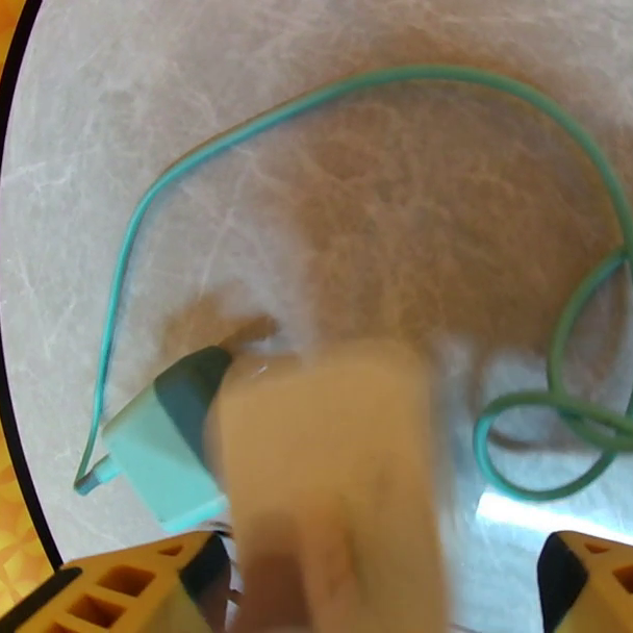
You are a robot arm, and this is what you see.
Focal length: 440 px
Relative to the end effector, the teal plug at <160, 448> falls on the left.
